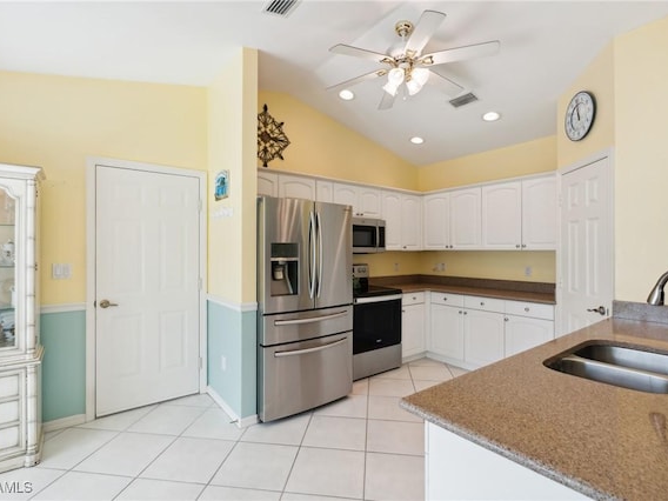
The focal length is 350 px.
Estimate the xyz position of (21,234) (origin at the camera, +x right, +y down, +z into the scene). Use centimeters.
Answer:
(-203, -10, 221)

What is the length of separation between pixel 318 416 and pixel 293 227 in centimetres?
158

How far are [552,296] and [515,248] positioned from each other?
1.98 ft

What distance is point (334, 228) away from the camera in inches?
121

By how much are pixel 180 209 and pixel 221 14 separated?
163cm

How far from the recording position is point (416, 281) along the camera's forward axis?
5.08m

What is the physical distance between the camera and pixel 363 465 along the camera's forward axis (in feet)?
7.33

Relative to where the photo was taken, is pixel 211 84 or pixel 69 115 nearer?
pixel 69 115

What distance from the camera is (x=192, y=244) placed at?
127 inches

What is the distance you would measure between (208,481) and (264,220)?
175cm

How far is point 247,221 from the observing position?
272 centimetres

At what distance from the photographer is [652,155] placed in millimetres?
2218

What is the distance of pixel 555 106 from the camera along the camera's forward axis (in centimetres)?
338

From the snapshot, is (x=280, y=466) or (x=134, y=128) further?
(x=134, y=128)

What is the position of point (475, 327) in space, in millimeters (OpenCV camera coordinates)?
(1573, 857, 3891)

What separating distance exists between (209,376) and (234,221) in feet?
5.09

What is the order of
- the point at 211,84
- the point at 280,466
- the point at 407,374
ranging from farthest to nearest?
the point at 407,374
the point at 211,84
the point at 280,466

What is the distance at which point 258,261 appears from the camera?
109 inches

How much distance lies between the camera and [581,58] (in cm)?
271

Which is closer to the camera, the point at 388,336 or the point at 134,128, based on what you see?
the point at 134,128

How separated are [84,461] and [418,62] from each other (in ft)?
11.3

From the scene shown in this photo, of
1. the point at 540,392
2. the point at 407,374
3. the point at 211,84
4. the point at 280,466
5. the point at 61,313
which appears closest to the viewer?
the point at 540,392

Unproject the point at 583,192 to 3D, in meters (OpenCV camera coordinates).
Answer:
(2.00, -0.47, 2.82)
